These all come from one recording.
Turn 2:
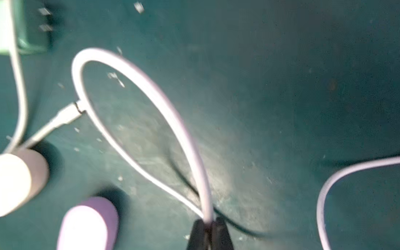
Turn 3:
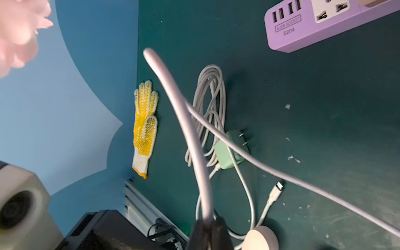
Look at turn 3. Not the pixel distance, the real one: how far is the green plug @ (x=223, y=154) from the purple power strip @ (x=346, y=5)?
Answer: About 9.2 inches
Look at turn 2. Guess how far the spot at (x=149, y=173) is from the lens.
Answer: About 8.6 inches
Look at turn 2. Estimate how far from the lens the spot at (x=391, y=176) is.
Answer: About 7.3 inches
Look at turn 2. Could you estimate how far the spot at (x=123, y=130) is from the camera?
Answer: About 8.6 inches
